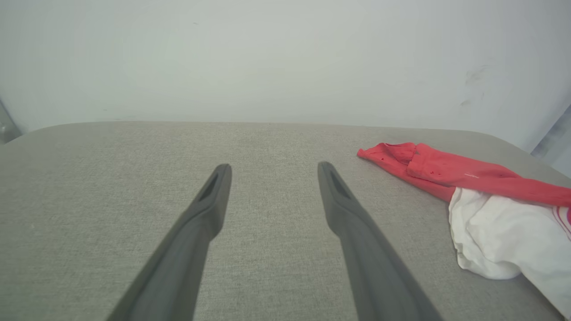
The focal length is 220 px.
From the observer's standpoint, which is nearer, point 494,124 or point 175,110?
point 175,110

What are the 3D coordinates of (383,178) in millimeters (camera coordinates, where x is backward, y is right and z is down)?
(-321, 148, 37)

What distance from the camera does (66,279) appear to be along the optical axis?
0.572 ft

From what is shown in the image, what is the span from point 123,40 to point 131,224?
507 mm

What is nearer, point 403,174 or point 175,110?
point 403,174

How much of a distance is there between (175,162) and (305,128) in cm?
25.6

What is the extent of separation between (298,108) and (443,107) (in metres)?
0.499

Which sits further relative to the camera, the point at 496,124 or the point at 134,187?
the point at 496,124

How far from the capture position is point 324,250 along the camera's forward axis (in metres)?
0.219

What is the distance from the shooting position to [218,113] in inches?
25.19

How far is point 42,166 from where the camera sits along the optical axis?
0.929ft

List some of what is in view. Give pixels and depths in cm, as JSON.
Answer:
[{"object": "garment", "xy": [472, 187], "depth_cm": 26.8}]

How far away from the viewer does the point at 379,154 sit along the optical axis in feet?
1.173

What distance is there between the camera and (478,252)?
0.229m

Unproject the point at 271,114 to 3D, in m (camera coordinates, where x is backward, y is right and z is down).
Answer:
(-0.659, -0.037, -0.117)

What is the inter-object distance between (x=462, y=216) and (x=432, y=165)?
76 mm

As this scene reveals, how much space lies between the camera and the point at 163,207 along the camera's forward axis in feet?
0.794

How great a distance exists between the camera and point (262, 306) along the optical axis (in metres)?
0.175
